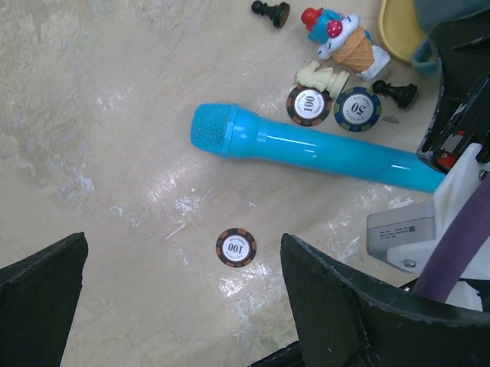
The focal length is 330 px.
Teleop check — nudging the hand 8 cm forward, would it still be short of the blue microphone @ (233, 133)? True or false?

true

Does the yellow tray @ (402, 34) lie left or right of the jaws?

right

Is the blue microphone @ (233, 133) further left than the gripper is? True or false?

false

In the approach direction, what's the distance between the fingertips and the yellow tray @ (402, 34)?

approx. 205 mm

